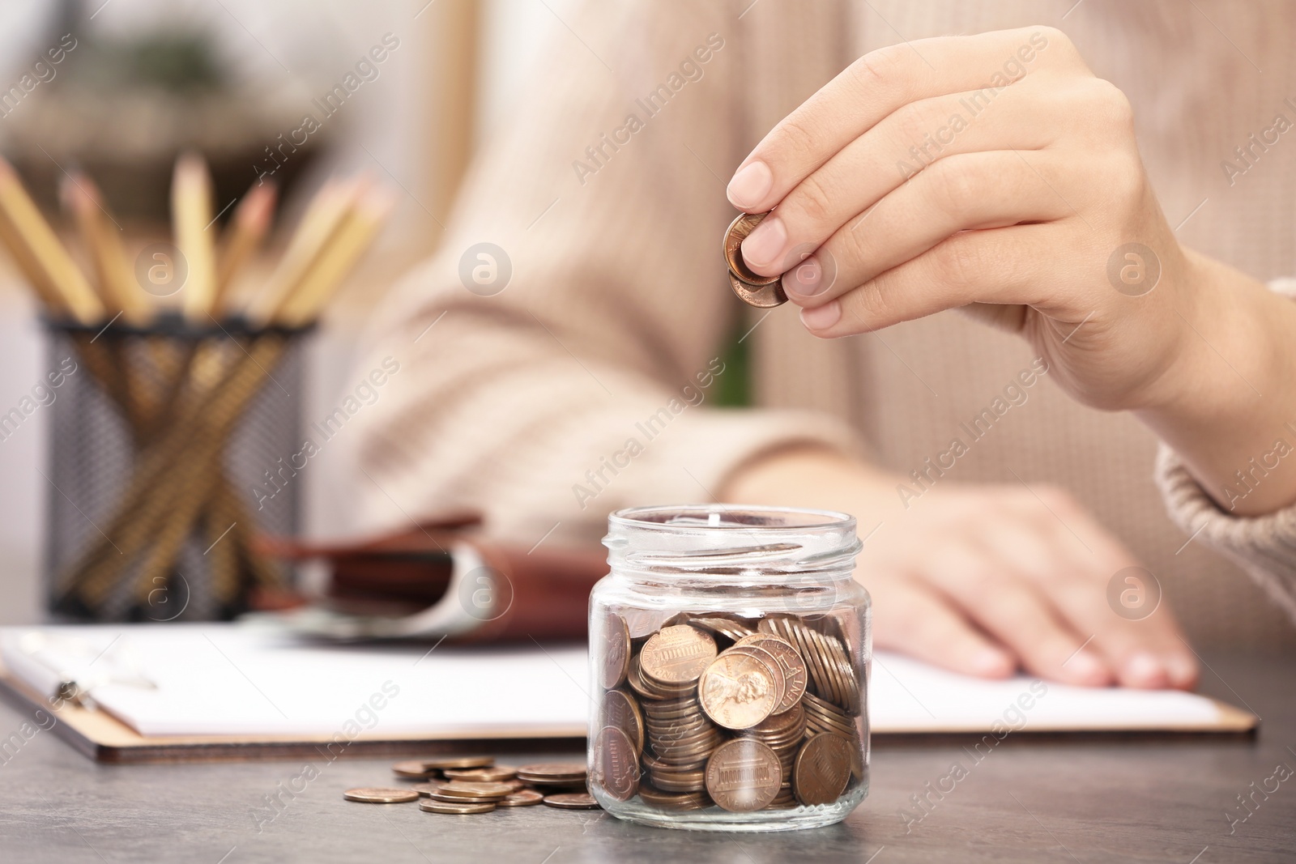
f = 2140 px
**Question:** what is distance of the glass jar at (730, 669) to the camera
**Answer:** 51 cm

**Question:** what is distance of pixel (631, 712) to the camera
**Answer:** 51 cm

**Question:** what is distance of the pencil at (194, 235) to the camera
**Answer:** 85 cm

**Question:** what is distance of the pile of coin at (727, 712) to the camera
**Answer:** 50 cm

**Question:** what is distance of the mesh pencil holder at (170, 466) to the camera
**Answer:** 82 cm

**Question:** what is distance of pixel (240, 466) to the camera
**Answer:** 85 cm

